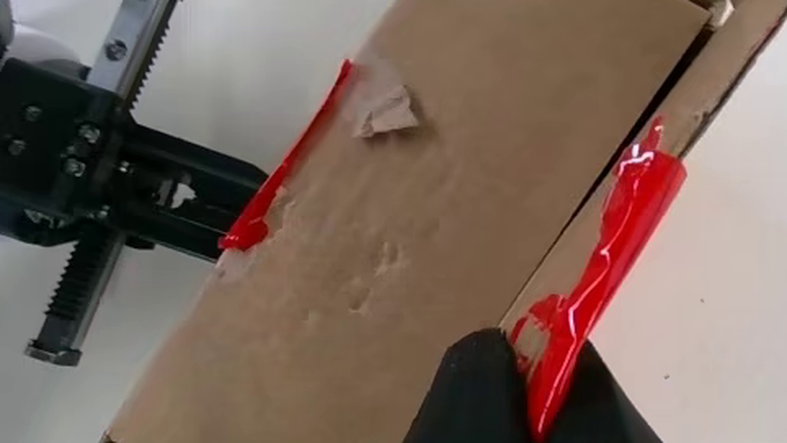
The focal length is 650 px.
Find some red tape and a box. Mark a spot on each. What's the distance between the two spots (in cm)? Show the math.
Red tape: at (649, 175), depth ≈ 6.7 cm
Box: at (536, 40), depth ≈ 12.1 cm
Offset across the image ≈ 3.5 cm
Depth offset = 12.1 - 6.7 = 5.4 cm
Distance = √(offset across the image² + depth offset²) = √(3.5² + 5.4²) = 6.4 cm
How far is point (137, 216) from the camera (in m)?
0.18
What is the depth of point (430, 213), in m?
0.12
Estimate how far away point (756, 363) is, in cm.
20.2
